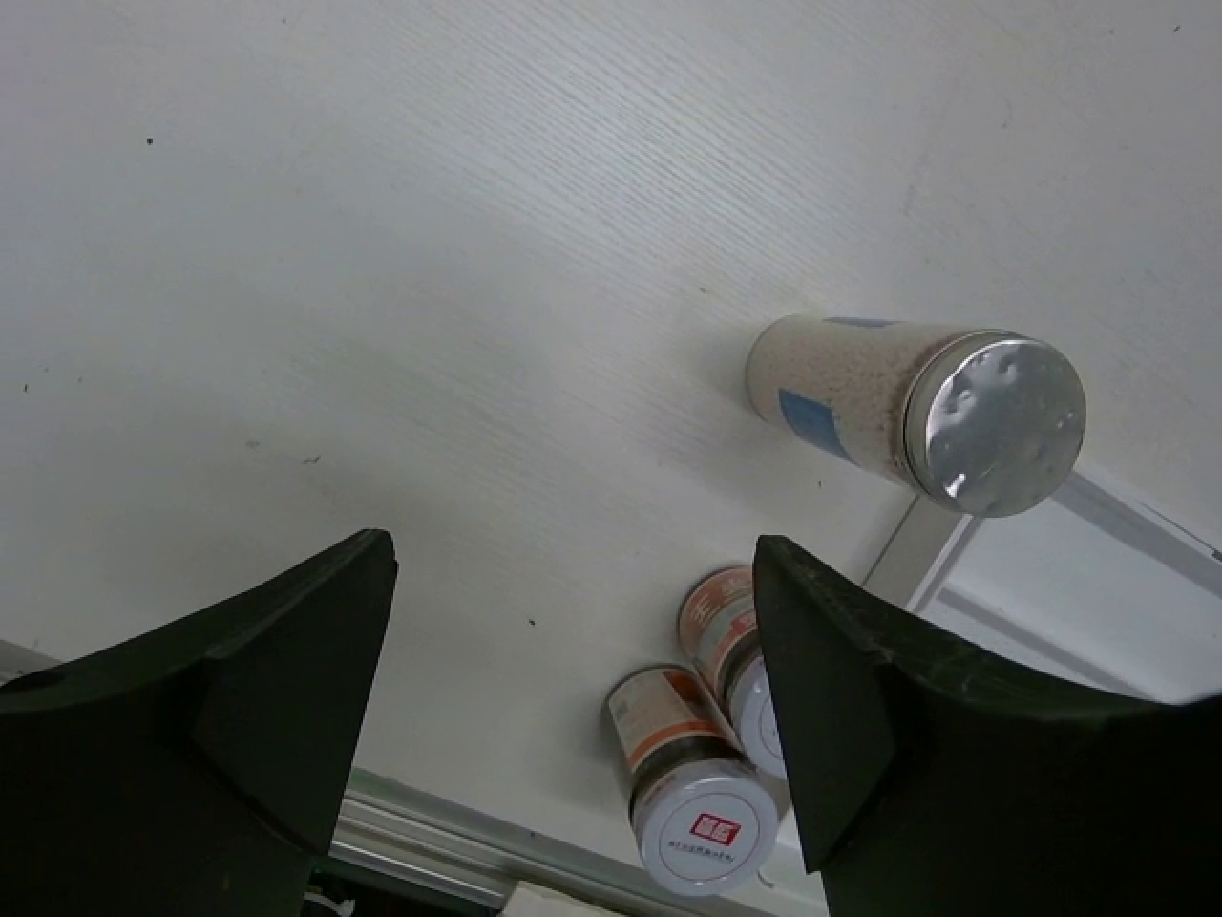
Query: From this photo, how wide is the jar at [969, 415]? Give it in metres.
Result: approx. 0.054 m
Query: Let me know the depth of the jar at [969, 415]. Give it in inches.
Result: approx. 8.9 in
